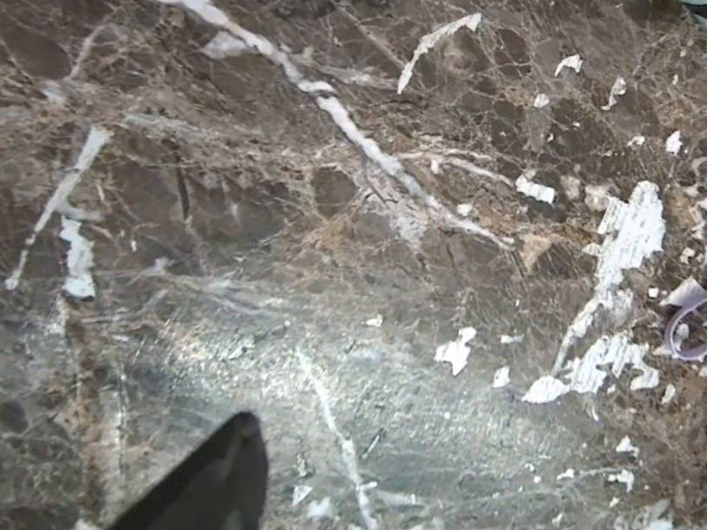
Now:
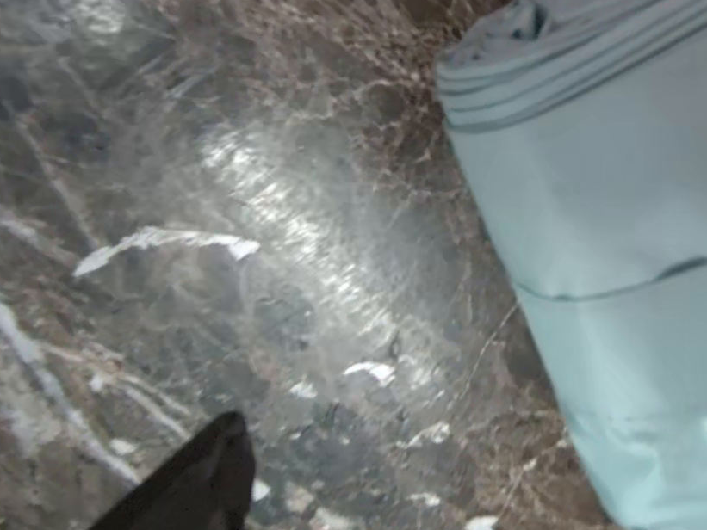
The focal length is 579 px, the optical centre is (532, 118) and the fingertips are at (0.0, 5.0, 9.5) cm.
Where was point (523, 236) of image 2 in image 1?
out of view
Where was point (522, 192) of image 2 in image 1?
out of view
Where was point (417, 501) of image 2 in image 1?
[633, 145]
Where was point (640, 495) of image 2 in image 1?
out of view
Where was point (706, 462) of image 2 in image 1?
out of view
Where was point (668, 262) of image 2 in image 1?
out of view
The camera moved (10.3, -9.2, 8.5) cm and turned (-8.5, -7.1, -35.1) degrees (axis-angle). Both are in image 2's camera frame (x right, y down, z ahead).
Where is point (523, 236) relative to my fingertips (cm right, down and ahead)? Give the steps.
Match in image 1: out of view, so can't triangulate
Depth ≈ 9.5 cm
Right of the camera = (x − centre x) × depth / focal length = (523 − 532) × 9.5 / 579 = -0.1 cm
Down from the camera = (y − centre y) × depth / focal length = (236 − 118) × 9.5 / 579 = 1.9 cm
Offset = (right, down, depth) − fingertips = (-0.1, 1.9, 9.5) − (0.0, 5.0, 9.5) = (-0.1, -3.1, 0.0) cm
Between the fingers? no
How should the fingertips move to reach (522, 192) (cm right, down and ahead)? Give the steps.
Match in image 1: out of view, so can't triangulate
Depth ≈ 9.1 cm
Right of the camera = (x − centre x) × depth / focal length = (522 − 532) × 9.1 / 579 = -0.2 cm
Down from the camera = (y − centre y) × depth / focal length = (192 − 118) × 9.1 / 579 = 1.2 cm
Offset = (right, down, depth) − fingertips = (-0.2, 1.2, 9.1) − (0.0, 5.0, 9.5) = (-0.2, -3.8, -0.4) cm
Between the fingers? no
